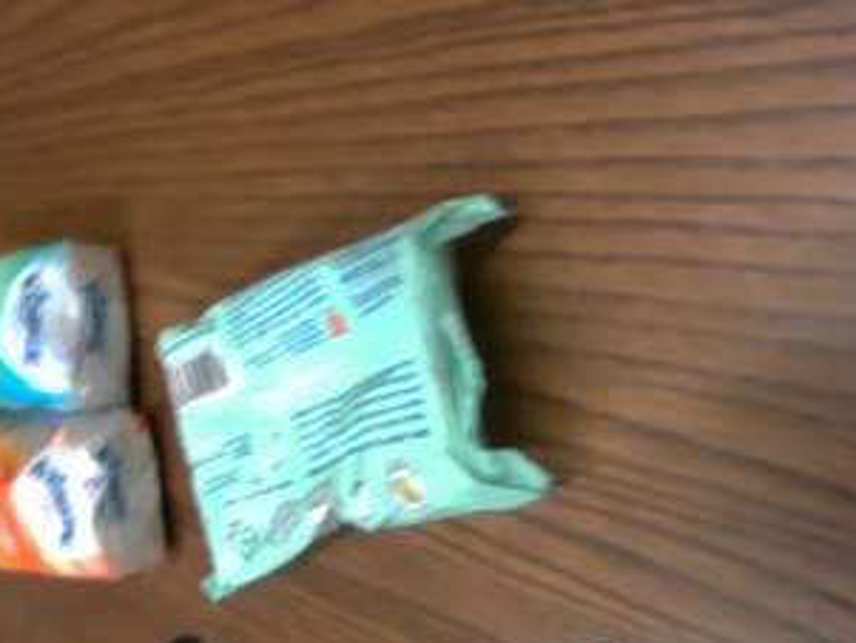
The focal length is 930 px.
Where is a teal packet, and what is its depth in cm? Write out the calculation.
Location: (322, 368)
Edges: (313, 259), (392, 524)
Apparent span = sqrt((392 - 313)**2 + (524 - 259)**2) = 277 px
True span ~ 6.6 cm
Depth = focal length * true span / apparent span = 930 * 6.6 / 277 = 22.2 cm
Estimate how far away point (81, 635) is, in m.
0.336
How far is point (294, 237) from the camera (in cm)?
26.1
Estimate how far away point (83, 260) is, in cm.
28.9
